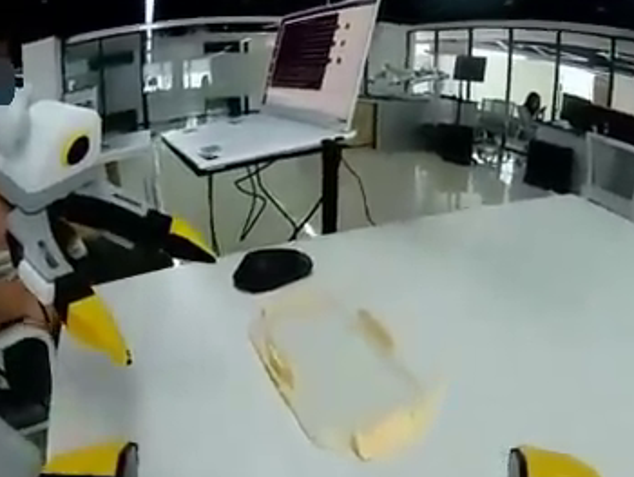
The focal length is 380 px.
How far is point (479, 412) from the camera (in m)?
0.28
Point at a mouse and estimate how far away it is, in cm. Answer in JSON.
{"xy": [267, 271], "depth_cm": 45.8}
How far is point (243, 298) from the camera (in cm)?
44.3
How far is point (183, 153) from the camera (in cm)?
55.5
